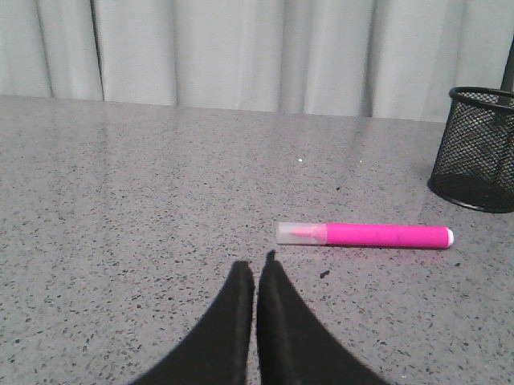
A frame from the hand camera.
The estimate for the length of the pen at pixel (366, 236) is 13.2 cm.
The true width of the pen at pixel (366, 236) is 1.6 cm.
